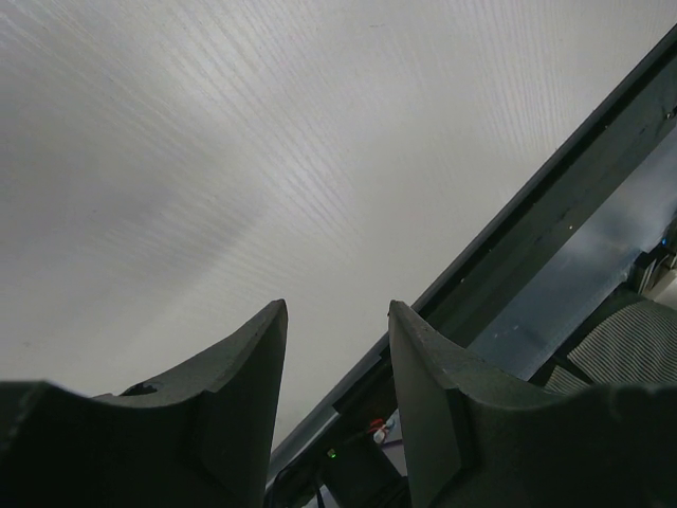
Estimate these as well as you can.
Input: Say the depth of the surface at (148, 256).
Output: Around 0.179 m.
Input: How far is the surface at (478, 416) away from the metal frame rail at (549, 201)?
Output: Around 0.391 m.
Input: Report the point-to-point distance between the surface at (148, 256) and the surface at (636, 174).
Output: Around 0.544 m.
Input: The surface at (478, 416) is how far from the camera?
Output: Around 0.055 m.
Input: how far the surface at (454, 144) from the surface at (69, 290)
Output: Around 0.219 m.
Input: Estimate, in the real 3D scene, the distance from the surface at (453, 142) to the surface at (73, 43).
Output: Around 0.201 m.
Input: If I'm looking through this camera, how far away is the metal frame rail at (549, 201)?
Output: Around 0.392 m.
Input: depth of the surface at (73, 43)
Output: Around 0.122 m.
